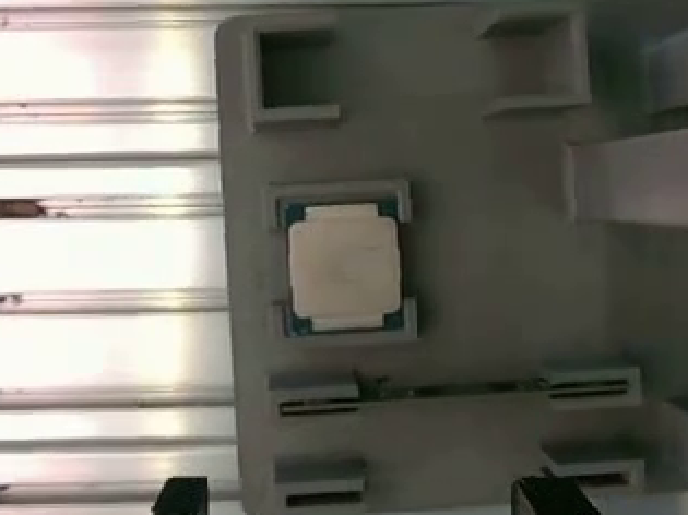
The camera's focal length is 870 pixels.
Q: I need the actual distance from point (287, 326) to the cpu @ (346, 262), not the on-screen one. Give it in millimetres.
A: 35 mm.
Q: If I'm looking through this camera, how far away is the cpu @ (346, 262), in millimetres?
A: 342 mm.
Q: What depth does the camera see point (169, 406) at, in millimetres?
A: 365 mm.
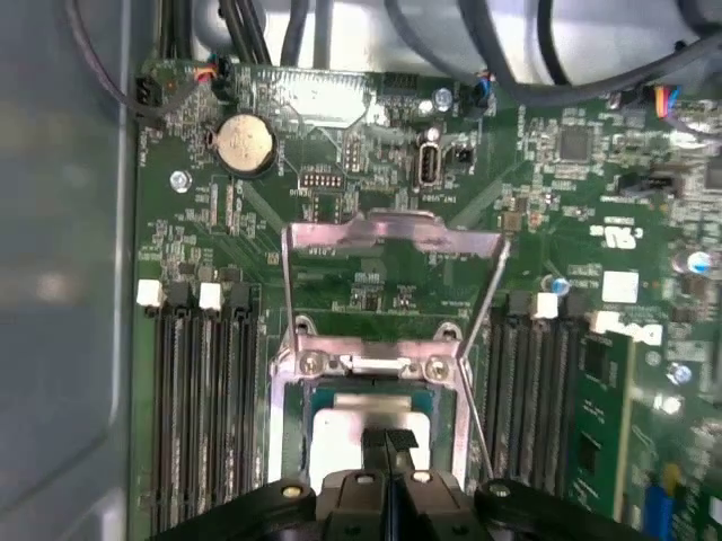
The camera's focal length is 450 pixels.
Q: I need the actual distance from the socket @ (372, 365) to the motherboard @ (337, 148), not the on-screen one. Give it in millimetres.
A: 82 mm.
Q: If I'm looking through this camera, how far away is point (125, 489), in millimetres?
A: 170 mm.
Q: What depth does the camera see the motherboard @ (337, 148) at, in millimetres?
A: 167 mm.
